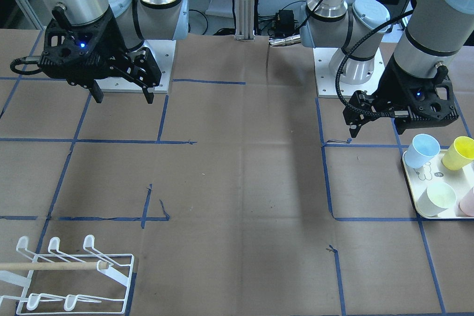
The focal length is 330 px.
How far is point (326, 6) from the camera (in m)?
0.882
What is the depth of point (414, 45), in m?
0.419
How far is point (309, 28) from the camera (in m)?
0.930
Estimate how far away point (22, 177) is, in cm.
88.1
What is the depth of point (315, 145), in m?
0.984
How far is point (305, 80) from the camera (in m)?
1.110
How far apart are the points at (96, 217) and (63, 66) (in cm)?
52.4
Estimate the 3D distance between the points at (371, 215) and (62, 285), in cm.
77.8
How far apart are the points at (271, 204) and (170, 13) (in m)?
0.599
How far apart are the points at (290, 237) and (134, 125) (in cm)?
57.3
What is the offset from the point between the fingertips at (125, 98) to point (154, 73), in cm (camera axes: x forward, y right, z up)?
-6.3, 7.4, 2.8
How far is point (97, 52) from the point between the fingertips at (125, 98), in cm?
13.4
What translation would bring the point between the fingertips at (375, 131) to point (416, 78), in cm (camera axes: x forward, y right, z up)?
-16.1, 0.4, 5.5
